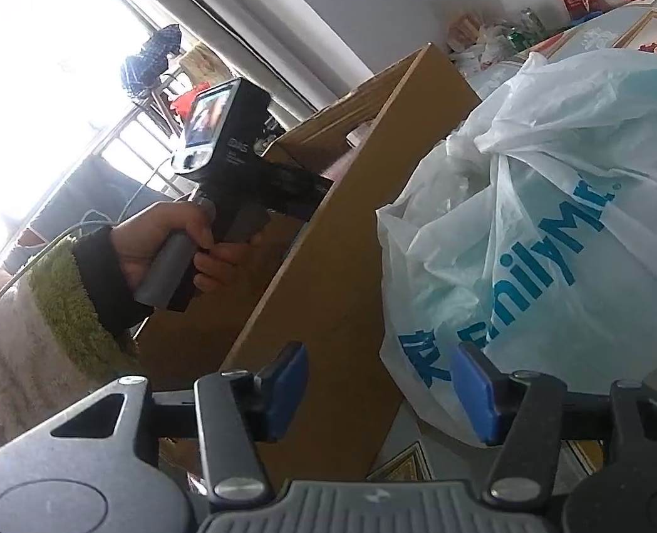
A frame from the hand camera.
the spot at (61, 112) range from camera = 2311 mm.
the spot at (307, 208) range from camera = 358 mm.
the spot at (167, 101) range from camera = 2376 mm.
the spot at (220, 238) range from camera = 346 mm.
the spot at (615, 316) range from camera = 155 mm.
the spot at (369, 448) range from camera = 286 mm.
